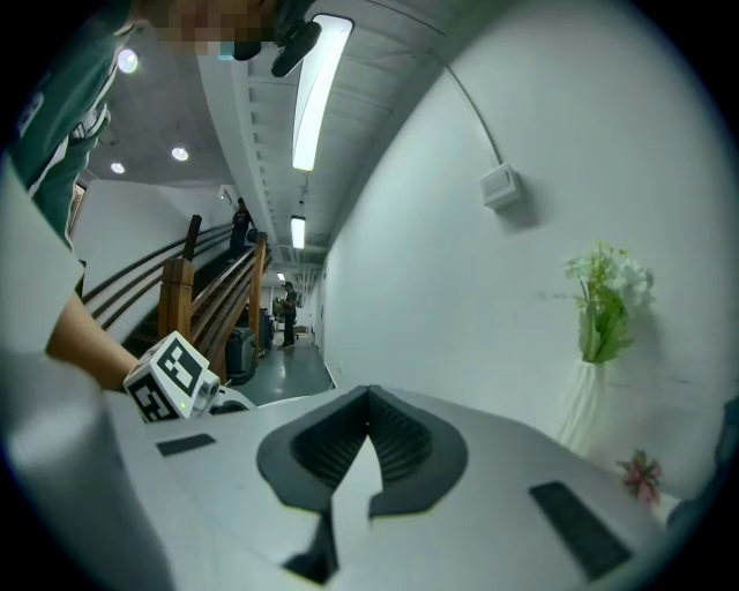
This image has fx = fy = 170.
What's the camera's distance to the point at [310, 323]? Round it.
About 4.72 m.
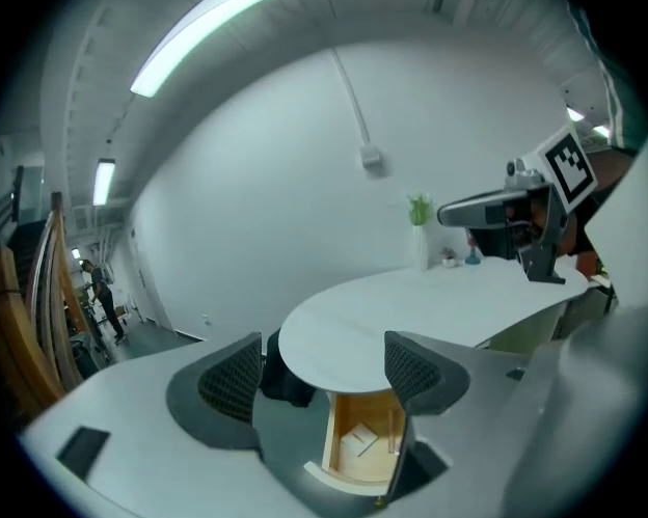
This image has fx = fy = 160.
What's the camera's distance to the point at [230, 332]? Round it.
About 1.31 m.
